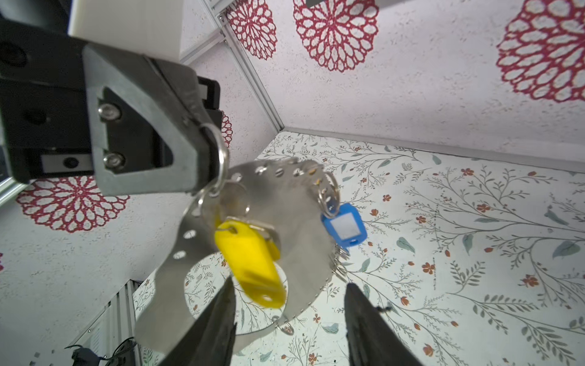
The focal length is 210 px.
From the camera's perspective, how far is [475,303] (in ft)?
0.882

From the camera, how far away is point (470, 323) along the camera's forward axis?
0.852 ft

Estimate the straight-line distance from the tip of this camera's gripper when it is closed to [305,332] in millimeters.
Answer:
310

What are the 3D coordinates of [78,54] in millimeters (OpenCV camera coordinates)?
(-90, -49, 86)

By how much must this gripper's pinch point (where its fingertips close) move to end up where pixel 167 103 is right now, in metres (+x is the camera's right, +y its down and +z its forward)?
(-0.045, -0.076, -0.019)

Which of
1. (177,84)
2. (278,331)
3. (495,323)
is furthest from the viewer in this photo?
(278,331)

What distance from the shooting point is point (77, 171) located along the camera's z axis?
108 millimetres

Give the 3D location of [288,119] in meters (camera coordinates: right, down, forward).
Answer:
(-0.009, -0.221, 0.825)

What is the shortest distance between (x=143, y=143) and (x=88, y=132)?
0.026 m

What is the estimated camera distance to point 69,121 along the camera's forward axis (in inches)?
3.72

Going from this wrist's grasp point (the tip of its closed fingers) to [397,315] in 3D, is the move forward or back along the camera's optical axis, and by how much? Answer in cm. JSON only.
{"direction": "forward", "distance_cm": 20.3}

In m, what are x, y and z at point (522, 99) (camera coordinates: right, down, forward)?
(0.377, -0.119, 0.332)

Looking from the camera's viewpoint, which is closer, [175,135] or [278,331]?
[175,135]

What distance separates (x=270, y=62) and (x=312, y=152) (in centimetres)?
30.6

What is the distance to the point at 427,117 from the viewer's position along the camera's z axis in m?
0.452

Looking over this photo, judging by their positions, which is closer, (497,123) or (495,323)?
(495,323)

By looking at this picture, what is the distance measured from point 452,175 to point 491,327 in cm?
23.4

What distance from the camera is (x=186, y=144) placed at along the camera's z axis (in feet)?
0.218

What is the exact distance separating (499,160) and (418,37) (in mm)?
258

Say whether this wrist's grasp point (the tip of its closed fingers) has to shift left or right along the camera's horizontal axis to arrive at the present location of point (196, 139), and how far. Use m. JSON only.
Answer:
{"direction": "left", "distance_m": 0.030}

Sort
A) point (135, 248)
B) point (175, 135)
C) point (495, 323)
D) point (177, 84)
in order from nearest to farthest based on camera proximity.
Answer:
point (175, 135), point (177, 84), point (495, 323), point (135, 248)

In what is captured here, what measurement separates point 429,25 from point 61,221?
91.5cm

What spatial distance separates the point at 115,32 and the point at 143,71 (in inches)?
1.71

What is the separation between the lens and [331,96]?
23.27 inches

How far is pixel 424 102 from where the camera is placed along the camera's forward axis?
434 millimetres

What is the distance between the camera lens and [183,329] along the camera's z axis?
9.5cm

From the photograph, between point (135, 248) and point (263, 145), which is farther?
point (263, 145)
